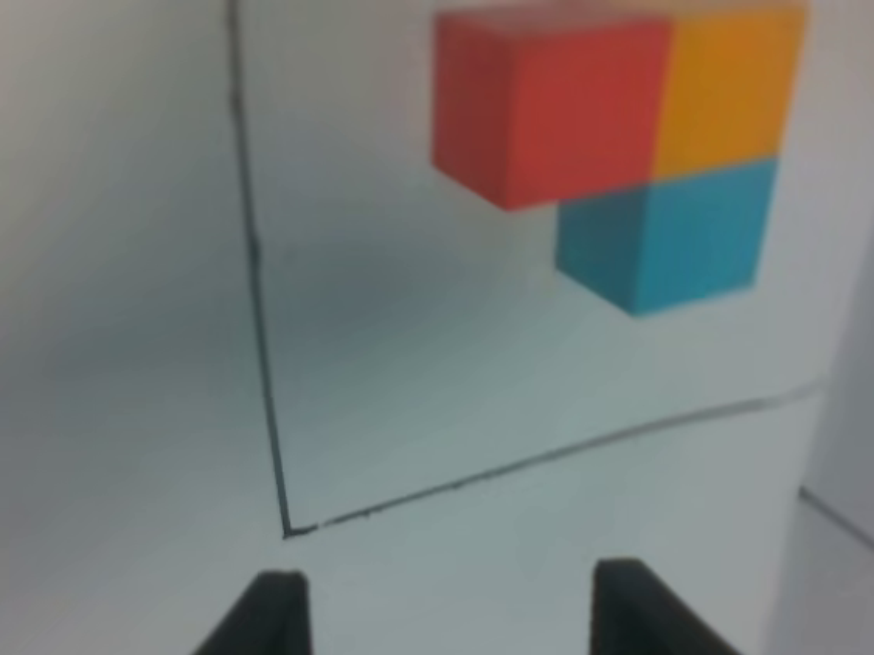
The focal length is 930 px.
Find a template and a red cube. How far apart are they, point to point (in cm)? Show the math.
Template: at (391, 342), depth ≈ 25.3 cm
Red cube: at (547, 101), depth ≈ 20.6 cm
Offset across the image ≈ 6.2 cm
Depth offset = 25.3 - 20.6 = 4.7 cm
Distance = √(offset across the image² + depth offset²) = √(6.2² + 4.7²) = 7.8 cm
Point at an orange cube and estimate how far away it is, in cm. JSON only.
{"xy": [733, 86], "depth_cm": 22.6}
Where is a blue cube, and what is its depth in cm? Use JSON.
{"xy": [671, 233], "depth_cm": 24.2}
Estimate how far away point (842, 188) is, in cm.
31.5
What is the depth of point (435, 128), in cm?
23.7
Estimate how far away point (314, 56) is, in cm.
21.5
